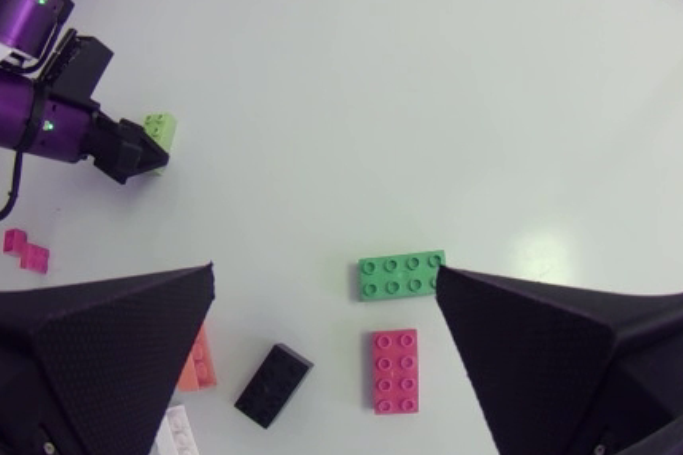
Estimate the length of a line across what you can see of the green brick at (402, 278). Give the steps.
Real span ≈ 3.1 cm
Endpoints: (400, 254), (404, 297)
Apparent span = √((404 - 400)² + (297 - 254)²) = 43 px
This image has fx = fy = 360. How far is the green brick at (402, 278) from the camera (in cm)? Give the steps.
Distance = focal length · real span / apparent span = 360 · 3.1 / 43 = 26.0 cm
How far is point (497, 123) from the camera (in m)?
0.301
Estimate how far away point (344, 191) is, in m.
0.301
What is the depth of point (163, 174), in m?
0.340
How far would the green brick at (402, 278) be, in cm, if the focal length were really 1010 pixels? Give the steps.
Distance = focal length · real span / apparent span = 1010 · 3.1 / 43 = 72.8 cm
